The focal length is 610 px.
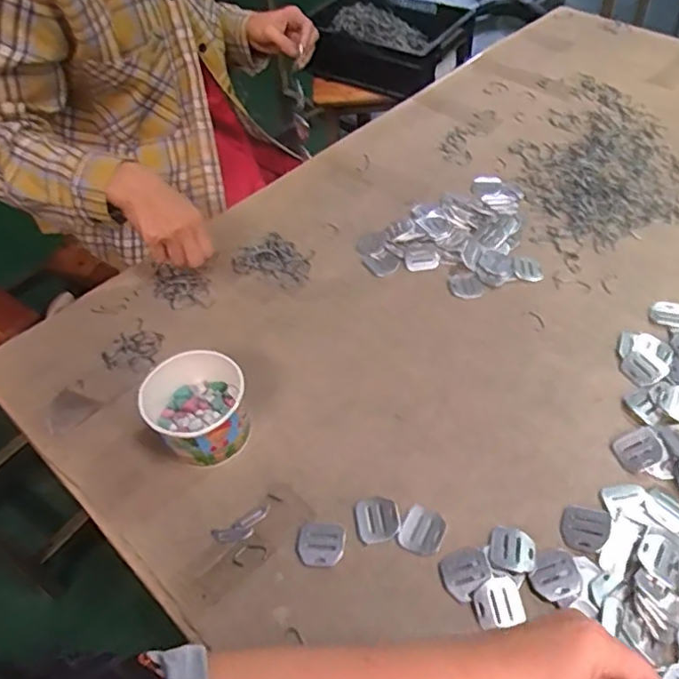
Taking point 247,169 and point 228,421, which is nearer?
point 228,421

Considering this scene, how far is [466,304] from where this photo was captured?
709 mm

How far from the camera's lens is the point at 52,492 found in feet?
5.013

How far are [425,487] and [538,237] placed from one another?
1.296ft

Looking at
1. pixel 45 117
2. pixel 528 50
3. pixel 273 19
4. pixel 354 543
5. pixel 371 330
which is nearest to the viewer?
pixel 354 543

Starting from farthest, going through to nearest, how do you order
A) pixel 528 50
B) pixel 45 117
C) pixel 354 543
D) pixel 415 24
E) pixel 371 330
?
pixel 415 24 → pixel 528 50 → pixel 45 117 → pixel 371 330 → pixel 354 543

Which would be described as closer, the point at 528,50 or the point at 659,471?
the point at 659,471

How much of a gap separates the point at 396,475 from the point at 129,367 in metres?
0.333

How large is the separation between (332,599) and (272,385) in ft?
0.758

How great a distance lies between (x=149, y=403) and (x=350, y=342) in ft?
0.734

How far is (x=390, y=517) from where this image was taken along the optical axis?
54.2cm

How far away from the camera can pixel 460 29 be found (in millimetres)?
1381

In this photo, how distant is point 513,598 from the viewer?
484 millimetres

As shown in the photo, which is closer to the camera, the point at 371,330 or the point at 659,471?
the point at 659,471

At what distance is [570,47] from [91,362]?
1053 mm

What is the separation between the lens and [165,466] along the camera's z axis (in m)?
0.600

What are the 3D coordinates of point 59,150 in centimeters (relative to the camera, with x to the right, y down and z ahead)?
(-32.5, -22.1, 72.4)

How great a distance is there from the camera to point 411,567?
0.514m

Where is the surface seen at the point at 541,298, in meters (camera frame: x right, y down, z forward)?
(0.238, -0.049, 0.703)

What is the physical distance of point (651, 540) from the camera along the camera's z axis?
1.606 feet

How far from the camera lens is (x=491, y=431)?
0.578 meters

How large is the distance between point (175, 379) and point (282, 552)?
0.642ft

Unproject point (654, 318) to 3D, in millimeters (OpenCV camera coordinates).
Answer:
(354, -23, 665)
